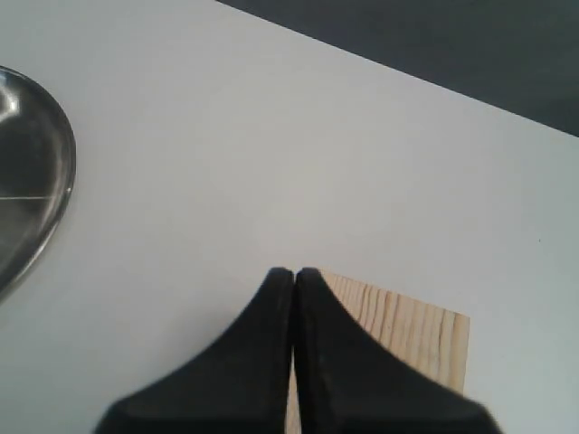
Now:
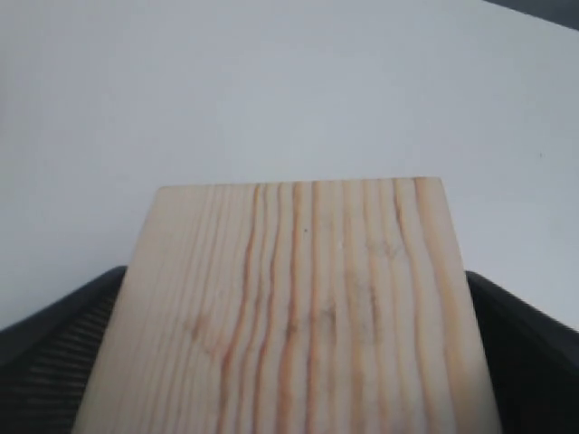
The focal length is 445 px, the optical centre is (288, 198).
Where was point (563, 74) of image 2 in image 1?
[562, 165]
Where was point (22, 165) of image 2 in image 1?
[101, 217]
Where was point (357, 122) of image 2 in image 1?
[385, 196]
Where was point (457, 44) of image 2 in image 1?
[471, 134]
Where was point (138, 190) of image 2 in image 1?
[198, 245]
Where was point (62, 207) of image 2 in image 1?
[134, 256]
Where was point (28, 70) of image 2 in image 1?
[108, 137]
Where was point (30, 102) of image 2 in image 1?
[109, 164]
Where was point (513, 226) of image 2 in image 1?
[518, 296]
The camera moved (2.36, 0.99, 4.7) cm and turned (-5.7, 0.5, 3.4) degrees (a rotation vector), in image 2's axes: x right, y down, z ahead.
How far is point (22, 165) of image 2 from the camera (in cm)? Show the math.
Match in image 1: (101, 217)
Lens distortion: small
Without the rotation = (101, 217) rotated by (5.7, -0.5, -3.4) degrees = (97, 184)
Disparity in x = 97 - 22 = 75 px
Pixels from centre = 97 - 288 = -191 px
Depth = (focal length * move right - pixels from centre * move ahead) / disparity = (445 * 2.36 - (-191) * 4.7) / 75 = (1050.2 - (-897.7)) / 75 = 1947.9 / 75 = 26.0 cm
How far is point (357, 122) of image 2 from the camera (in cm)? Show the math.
Match in image 1: (385, 196)
Lens distortion: small
Without the rotation = (385, 196) rotated by (5.7, -0.5, -3.4) degrees = (380, 146)
Disparity in y = 146 - 122 = 24 px
Pixels from centre = 146 - 198 = -52 px
Depth = (focal length * move down - pixels from centre * move ahead) / disparity = (445 * 0.99 - (-52) * 4.7) / 24 = (440.55 - (-244.4)) / 24 = 684.95 / 24 = 28.5 cm
